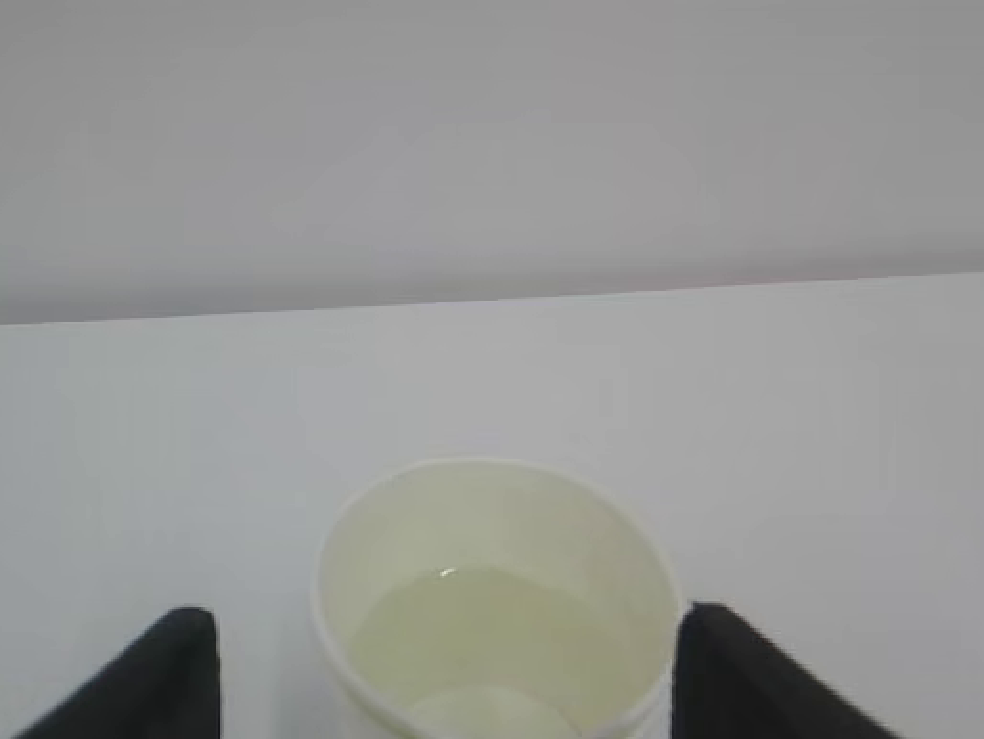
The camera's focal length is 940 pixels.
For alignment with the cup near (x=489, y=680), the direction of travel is right.
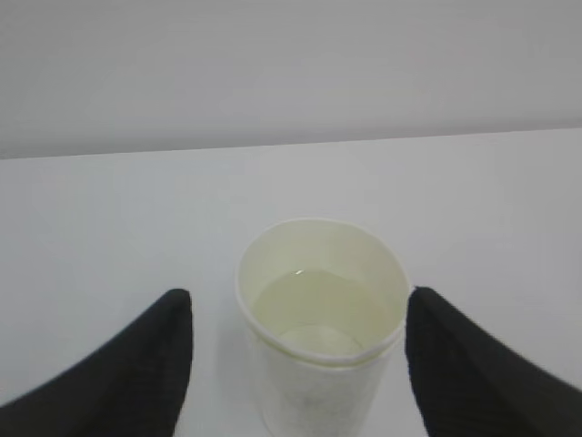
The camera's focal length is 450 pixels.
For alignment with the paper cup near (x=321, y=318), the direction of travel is right.
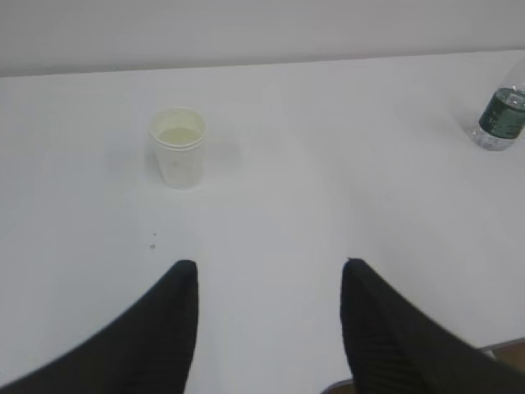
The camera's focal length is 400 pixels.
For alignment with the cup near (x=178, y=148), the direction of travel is left.
